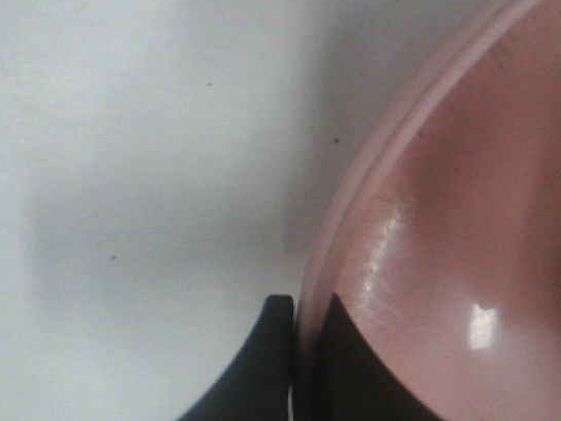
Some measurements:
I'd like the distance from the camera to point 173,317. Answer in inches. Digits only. 5.7
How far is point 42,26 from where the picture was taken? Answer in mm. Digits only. 118
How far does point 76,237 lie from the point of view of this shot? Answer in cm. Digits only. 13.4
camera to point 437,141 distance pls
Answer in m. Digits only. 0.117
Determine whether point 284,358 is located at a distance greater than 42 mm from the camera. yes
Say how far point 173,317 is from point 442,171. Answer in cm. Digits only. 8.2
